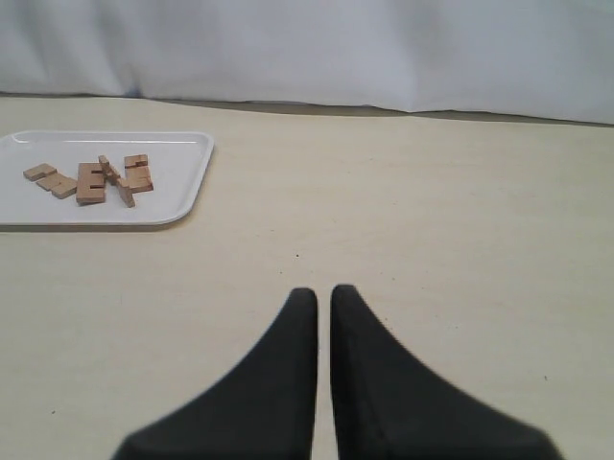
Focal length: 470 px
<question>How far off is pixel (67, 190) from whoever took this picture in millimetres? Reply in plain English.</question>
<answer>About 490 mm from the camera.</answer>
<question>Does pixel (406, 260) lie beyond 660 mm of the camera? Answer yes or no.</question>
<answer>no</answer>
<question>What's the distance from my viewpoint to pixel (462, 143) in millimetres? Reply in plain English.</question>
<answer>That's 607 mm.</answer>
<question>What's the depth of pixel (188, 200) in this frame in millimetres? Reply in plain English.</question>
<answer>477 mm.</answer>
